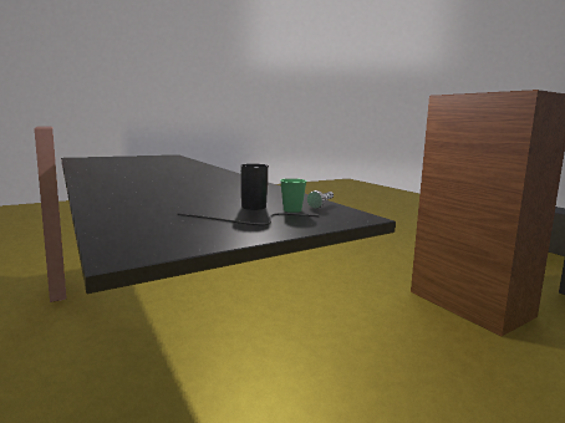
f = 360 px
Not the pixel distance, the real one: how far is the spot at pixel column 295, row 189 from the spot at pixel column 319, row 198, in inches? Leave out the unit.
3
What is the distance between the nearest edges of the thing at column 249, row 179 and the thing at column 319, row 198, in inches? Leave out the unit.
4
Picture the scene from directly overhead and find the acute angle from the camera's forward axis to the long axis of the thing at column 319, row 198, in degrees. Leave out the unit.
35
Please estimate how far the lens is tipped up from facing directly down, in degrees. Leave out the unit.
76
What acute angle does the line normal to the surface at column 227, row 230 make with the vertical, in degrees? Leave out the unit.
0
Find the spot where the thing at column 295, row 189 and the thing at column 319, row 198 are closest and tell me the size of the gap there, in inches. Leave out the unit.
1
